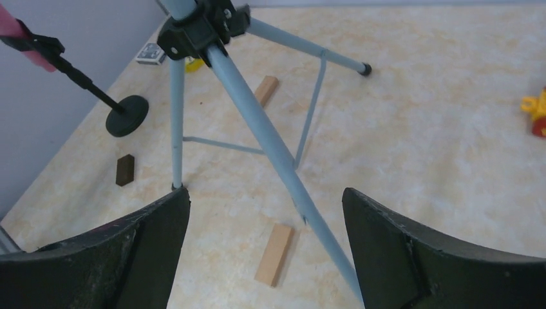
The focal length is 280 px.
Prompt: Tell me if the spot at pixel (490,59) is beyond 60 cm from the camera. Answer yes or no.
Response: no

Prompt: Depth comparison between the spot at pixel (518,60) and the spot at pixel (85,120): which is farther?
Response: spot at pixel (85,120)

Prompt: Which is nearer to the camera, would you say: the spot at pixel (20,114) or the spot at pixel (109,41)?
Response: spot at pixel (20,114)

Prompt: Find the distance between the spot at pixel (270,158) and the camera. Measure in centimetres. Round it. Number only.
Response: 21

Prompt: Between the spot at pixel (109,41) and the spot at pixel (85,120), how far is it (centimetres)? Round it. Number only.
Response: 24

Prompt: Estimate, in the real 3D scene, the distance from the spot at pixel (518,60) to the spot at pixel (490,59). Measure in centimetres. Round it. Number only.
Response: 3

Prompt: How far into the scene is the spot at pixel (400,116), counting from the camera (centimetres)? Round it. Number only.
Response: 40

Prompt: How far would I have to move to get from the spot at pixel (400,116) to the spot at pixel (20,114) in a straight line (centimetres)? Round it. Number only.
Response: 81

